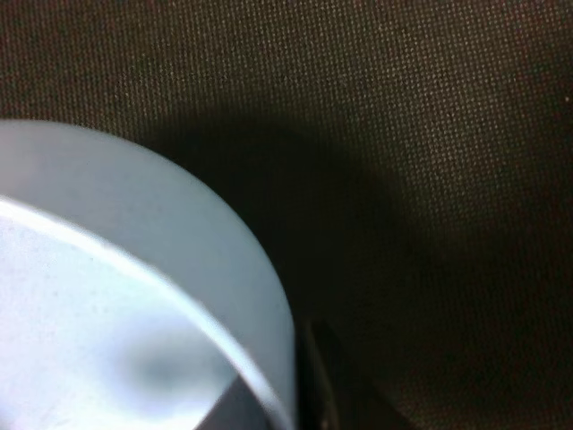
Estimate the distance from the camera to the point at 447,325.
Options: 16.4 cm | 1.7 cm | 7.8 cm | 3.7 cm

16.4 cm

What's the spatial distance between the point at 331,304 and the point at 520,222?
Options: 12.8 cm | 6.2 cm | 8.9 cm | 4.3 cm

6.2 cm

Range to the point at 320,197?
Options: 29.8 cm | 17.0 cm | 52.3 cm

17.0 cm

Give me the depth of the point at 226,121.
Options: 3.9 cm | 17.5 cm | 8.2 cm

17.5 cm

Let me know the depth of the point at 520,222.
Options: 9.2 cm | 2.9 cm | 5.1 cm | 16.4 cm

16.4 cm

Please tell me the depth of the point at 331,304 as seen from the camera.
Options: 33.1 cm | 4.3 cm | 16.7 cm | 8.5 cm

16.7 cm

